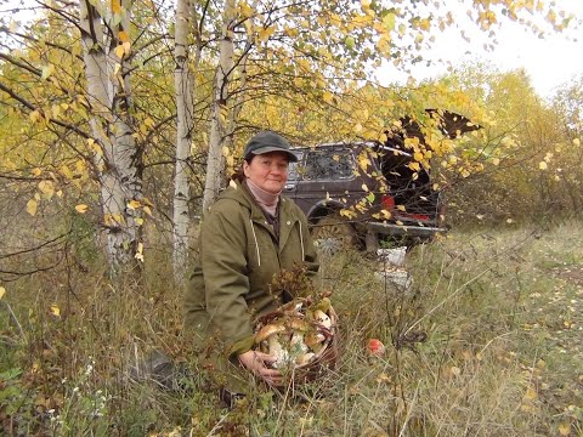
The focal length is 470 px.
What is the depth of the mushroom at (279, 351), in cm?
230.7
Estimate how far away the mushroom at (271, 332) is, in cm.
232.4
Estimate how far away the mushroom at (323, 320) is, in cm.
243.8
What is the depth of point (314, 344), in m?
2.334
